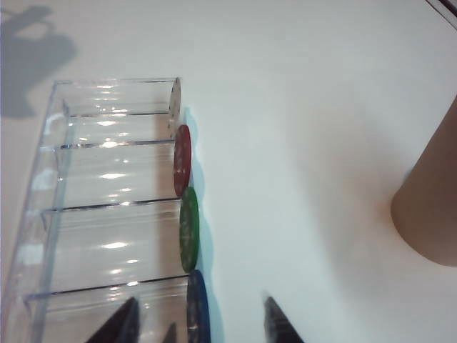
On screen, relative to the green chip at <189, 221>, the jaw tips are lower.
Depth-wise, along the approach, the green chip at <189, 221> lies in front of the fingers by 4.7cm.
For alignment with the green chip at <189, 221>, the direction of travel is left.
